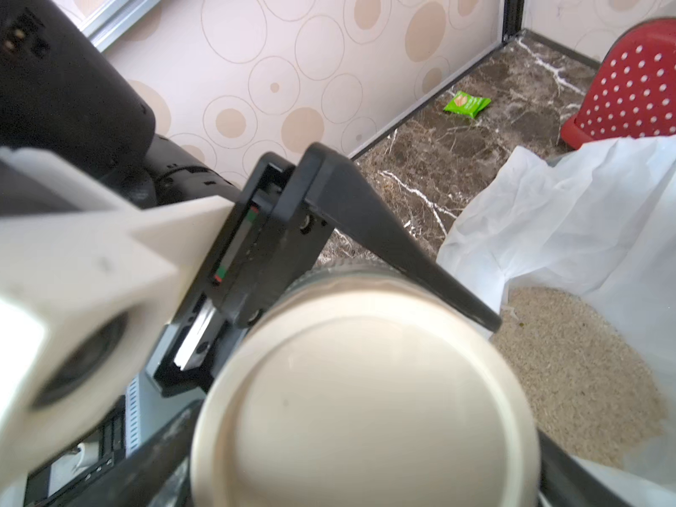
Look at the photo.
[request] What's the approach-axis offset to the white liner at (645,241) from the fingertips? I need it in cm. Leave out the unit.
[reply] 17
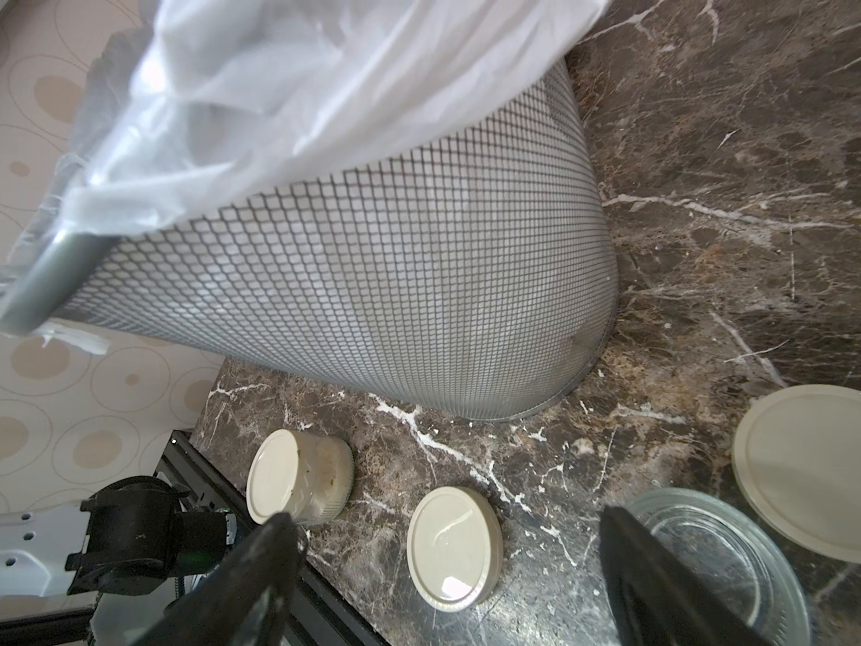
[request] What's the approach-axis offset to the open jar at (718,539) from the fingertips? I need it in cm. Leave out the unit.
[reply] 7
